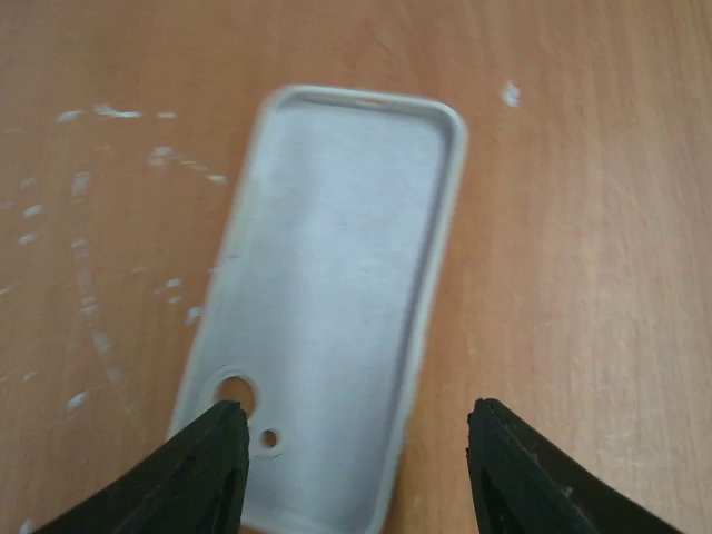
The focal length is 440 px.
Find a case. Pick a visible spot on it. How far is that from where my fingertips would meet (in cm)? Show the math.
Where the fingertips would meet: at (358, 427), depth ≈ 9.5 cm
Case: at (335, 289), depth ≈ 15.8 cm
Ahead = object depth − fingertip depth = 15.8 − 9.5 = 6.3 cm
Right of the fingertips ≈ -0.8 cm
Down from the fingertips ≈ -2.7 cm
Distance = √(ahead² + right² + down²) = √(6.3² + (-0.8)² + (-2.7)²) = 6.9 cm
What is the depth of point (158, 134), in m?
0.185
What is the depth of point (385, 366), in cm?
15.0
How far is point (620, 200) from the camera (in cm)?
14.8
